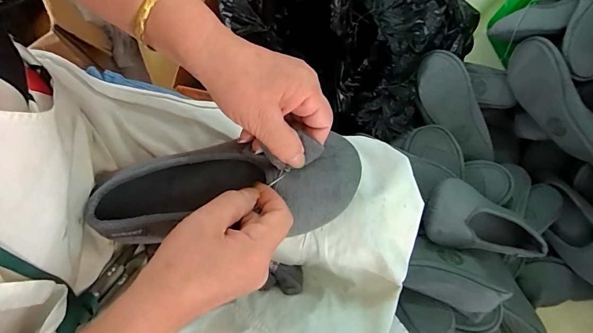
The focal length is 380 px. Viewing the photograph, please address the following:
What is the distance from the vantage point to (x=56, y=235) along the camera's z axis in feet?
0.855

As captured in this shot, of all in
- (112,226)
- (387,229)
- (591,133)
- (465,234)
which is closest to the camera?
(112,226)

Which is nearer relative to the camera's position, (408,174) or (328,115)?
(328,115)

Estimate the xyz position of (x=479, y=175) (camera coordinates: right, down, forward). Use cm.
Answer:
(32.2, 1.6, 66.7)

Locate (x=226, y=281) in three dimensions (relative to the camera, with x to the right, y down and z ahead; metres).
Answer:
(-0.048, 0.080, 0.262)

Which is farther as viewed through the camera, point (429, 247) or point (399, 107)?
point (399, 107)

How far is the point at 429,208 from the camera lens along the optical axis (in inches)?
20.20

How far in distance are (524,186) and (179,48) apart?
668 mm

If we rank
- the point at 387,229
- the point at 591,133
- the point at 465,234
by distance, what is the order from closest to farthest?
the point at 387,229 → the point at 465,234 → the point at 591,133

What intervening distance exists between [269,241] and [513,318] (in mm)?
546

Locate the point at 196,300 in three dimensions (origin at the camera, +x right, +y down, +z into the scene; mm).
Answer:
(-68, 92, 259)

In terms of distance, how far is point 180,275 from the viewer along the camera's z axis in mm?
250

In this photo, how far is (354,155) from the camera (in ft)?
1.101

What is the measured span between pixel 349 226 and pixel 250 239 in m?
0.125

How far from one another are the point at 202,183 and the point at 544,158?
73.7cm

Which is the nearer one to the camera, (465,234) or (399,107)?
(465,234)

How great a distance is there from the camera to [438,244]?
552mm

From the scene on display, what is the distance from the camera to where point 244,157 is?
1.090 feet

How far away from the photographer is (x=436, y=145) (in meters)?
0.666

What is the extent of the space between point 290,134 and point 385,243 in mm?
158

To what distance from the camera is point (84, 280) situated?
1.105 ft

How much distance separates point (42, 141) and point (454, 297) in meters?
0.503

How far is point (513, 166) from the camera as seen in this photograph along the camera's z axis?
70.9 cm
